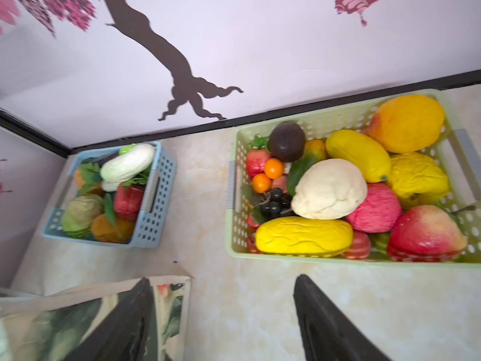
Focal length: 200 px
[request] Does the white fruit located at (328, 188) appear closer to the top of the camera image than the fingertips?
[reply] yes
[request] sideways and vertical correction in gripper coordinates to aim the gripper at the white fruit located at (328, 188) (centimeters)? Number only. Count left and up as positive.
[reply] (-12.5, -3.5)
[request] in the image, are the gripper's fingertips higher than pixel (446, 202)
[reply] no
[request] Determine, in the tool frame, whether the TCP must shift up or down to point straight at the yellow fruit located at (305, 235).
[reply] down
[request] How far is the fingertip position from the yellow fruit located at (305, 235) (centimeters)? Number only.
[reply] 19.4
